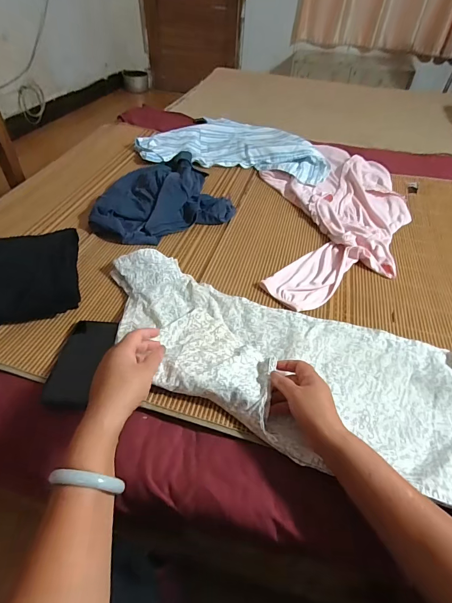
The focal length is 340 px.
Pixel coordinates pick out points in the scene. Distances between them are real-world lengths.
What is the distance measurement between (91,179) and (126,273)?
16.76 inches

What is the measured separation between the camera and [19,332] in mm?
560

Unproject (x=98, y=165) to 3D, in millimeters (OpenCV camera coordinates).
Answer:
(-366, -390, 969)

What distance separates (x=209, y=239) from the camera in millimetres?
804

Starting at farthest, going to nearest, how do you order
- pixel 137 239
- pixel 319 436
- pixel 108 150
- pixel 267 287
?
pixel 108 150, pixel 137 239, pixel 267 287, pixel 319 436

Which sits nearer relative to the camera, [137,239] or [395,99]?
[137,239]

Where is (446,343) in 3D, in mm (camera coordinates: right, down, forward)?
(406, 78, 623)

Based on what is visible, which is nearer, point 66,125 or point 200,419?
point 200,419

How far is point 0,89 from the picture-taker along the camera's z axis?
189.1 centimetres

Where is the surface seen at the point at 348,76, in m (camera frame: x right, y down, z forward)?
(0.852, -1.573, 2.367)

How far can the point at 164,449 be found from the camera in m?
0.46

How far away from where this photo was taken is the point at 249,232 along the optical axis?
842 mm

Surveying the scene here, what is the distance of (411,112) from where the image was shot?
5.369 ft

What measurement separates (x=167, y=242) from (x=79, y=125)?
6.249 ft

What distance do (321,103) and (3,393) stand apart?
71.29 inches

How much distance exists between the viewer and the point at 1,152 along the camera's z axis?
131.3 cm

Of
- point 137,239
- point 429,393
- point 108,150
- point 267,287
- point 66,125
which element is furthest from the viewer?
point 66,125

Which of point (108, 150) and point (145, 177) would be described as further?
point (108, 150)

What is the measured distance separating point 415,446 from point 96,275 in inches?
24.17

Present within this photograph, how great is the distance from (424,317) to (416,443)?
29.6cm

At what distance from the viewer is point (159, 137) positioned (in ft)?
3.60

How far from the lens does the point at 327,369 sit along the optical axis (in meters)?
0.56

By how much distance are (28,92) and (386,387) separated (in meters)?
2.47
